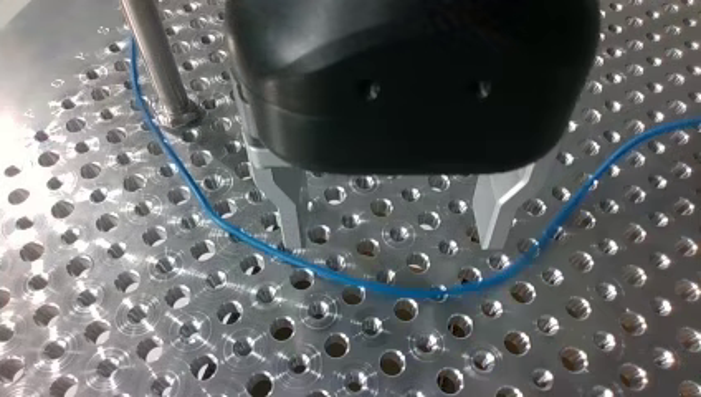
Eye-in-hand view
Depth estimate for the post at (156, 57), please. Answer in a sentence.
The camera is 197 mm from the post at (156, 57).
If you stretched a string from point (329, 338) straight to the post at (156, 57), how long would it be? Answer in a sentence.
They're about 127 mm apart.
Depth check: is point (68, 194) in front of point (329, 338) from the camera's point of view? Yes or no?
no
For this image, determine the depth of point (68, 311). Tell me briefly.
Close to 180 mm.
How far back from the lens is point (111, 237)? Tell me briefly.
Maybe 196 mm.
Find which of point (179, 341) and point (438, 186) lies farther from the camera. Answer in a sentence.
My answer is point (438, 186).
Estimate how far from the lens point (40, 361) is. Tell me briefly.
About 170 mm.
